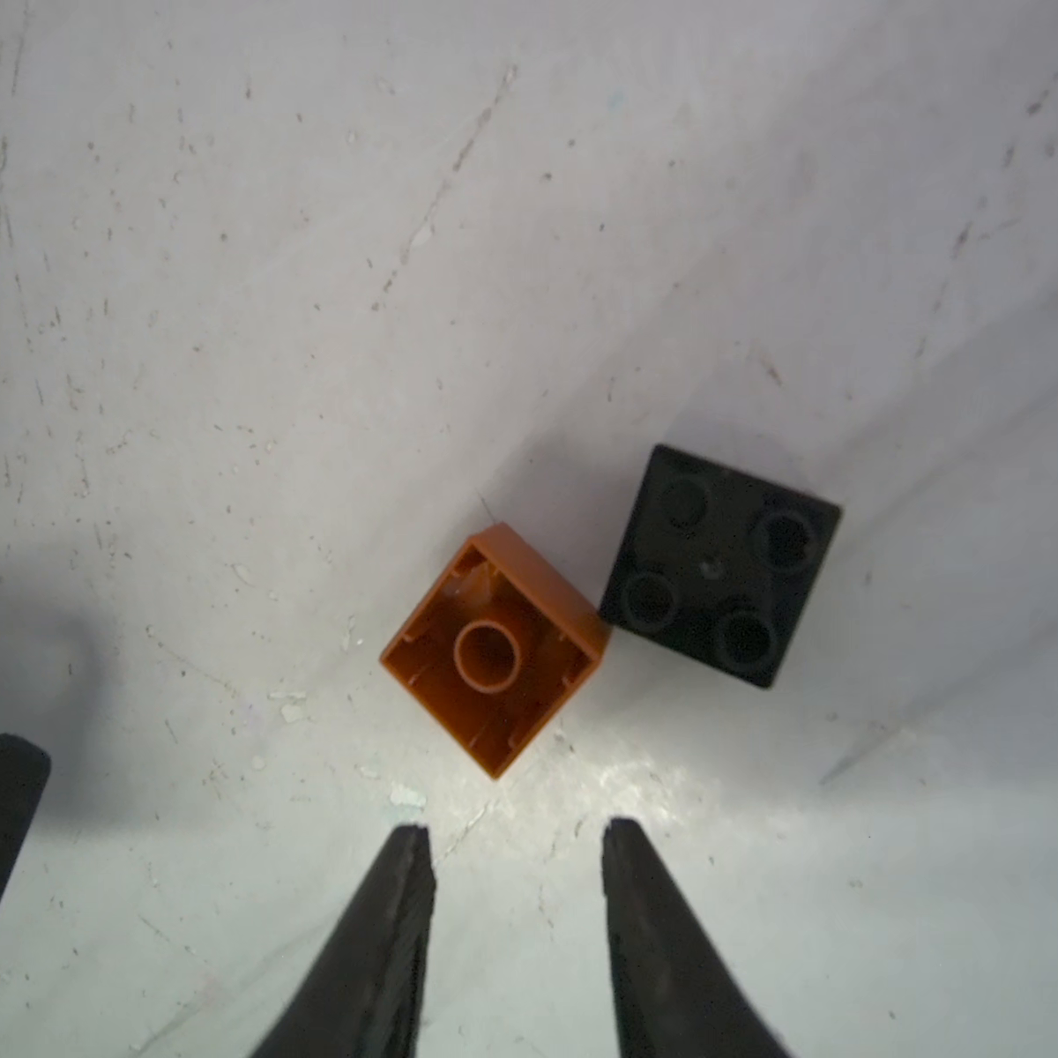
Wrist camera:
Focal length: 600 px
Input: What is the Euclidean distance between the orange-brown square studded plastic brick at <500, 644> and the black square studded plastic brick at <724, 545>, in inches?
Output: 1.8in.
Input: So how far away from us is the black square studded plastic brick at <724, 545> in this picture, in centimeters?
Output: 10.0cm.
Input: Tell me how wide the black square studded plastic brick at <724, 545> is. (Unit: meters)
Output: 0.031m.
